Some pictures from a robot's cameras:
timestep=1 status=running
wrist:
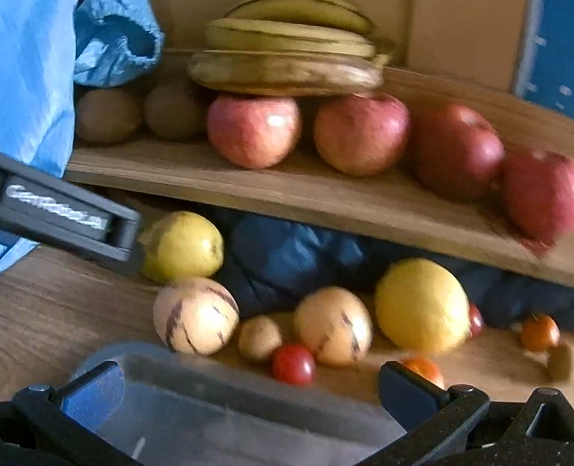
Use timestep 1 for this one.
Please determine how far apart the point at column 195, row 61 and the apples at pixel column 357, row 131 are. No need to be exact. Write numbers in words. One hundred twenty-five millimetres.
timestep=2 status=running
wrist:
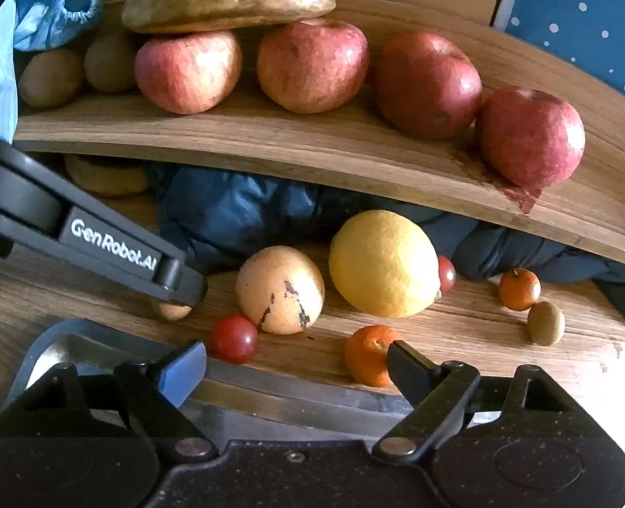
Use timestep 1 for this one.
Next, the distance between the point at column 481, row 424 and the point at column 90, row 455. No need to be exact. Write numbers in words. Eighty-five millimetres.
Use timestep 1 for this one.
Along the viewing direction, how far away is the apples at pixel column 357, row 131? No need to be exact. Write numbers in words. Two hundred forty-two millimetres.
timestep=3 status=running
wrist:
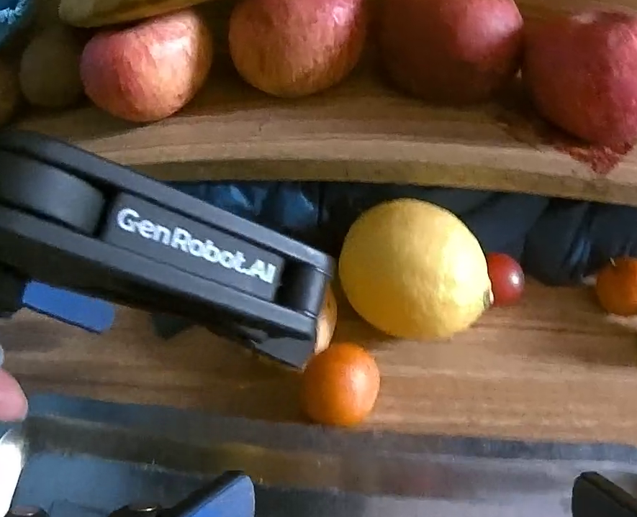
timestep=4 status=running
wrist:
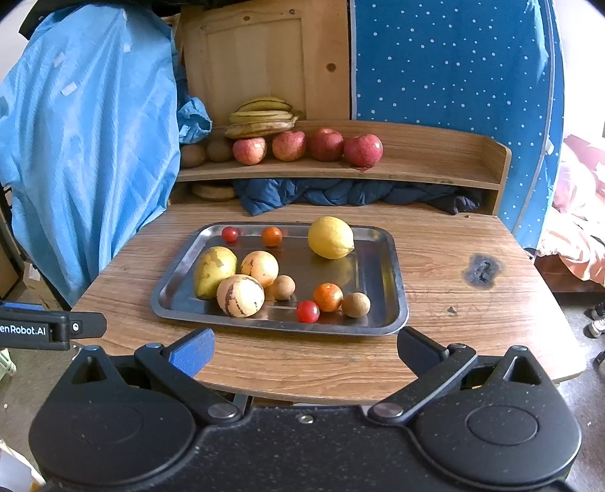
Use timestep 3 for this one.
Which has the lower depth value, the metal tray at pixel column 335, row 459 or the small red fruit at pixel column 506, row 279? The metal tray.
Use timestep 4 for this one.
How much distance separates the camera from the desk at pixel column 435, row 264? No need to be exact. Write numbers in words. Three hundred sixty-three millimetres.
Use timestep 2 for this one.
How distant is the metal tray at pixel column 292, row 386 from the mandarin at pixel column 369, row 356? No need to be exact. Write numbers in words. Forty millimetres.
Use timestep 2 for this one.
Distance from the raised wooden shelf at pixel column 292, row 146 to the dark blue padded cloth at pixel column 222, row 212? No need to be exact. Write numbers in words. Fifty-four millimetres.
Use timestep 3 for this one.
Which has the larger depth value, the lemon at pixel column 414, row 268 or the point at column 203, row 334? The point at column 203, row 334.
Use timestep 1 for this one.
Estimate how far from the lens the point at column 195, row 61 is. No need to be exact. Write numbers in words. Two hundred fifty-eight millimetres.
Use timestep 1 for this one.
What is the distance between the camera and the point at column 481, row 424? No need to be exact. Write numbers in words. Seventy-eight millimetres.
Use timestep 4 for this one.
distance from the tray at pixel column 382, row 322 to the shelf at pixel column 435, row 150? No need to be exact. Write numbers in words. Four hundred ten millimetres.
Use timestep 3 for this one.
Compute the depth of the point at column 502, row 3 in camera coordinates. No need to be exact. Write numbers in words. Two hundred four millimetres.
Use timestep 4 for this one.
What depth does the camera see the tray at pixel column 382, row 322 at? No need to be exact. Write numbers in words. Two hundred eighty-nine millimetres.
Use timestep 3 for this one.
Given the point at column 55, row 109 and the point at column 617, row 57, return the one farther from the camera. The point at column 55, row 109.
